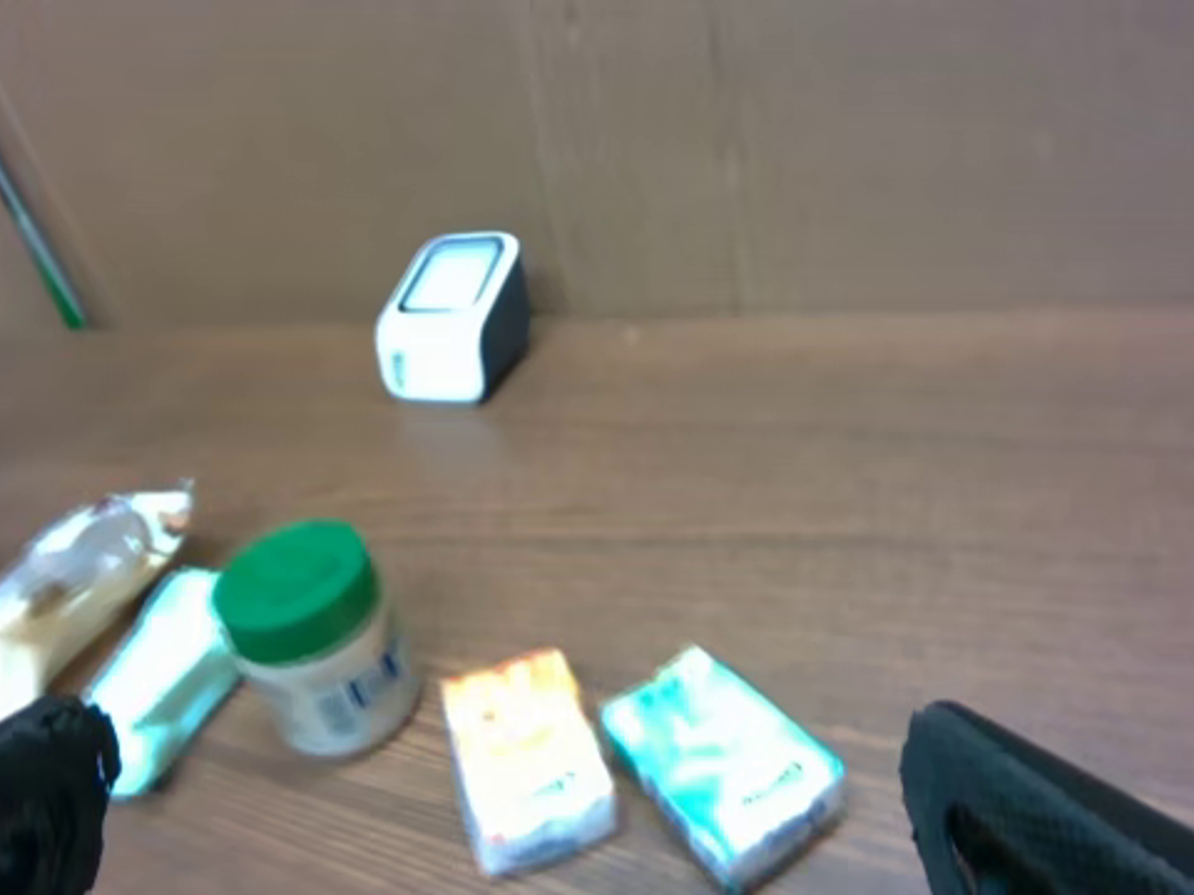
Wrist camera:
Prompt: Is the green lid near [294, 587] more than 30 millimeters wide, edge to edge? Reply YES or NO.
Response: YES

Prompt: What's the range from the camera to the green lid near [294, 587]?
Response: 0.320 meters

